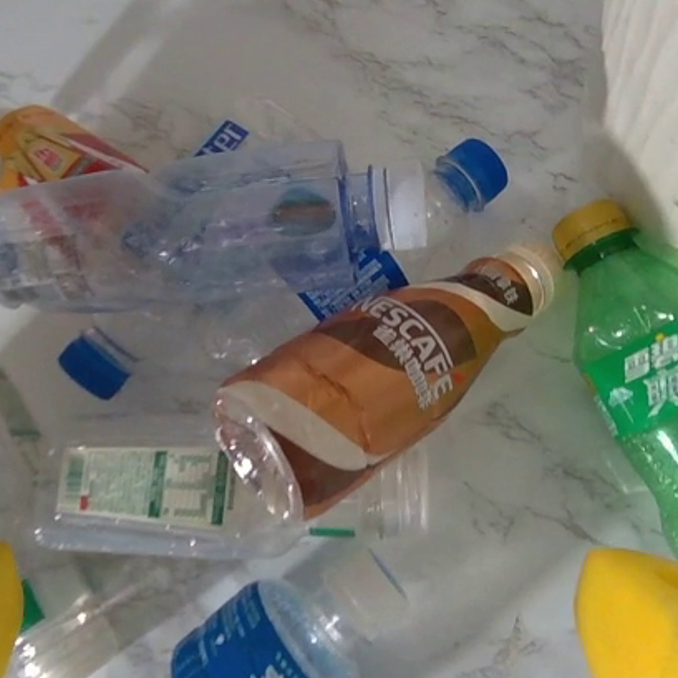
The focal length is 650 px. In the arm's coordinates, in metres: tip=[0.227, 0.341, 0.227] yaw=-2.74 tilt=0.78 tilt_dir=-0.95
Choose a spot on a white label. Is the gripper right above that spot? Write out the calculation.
White label: at (150, 483)
Where the gripper would land: (401, 561)
Error right in the picture ≈ -0.094 m
Error up in the picture ≈ 0.030 m
Picture right, in the arm's axes = (cos(yaw), sin(yaw)) = (cos(-2.74), sin(-2.74)) = (-0.920, -0.391)
Picture up, in the arm's axes = (-sin(yaw), cos(yaw)) = (0.391, -0.920)
Move = error right · picture right + error up · picture up = -0.094 · (-0.920, -0.391) + 0.030 · (0.391, -0.920) = (0.098, 0.009) m
New position = tip + move = (0.227, 0.341) + (0.098, 0.009) = (0.325, 0.350) m
Distance to move = √(0.098² + 0.009²) = 0.098 m
Lined up (within 0.02 m)? 0.098 ≥ 0.02, so no
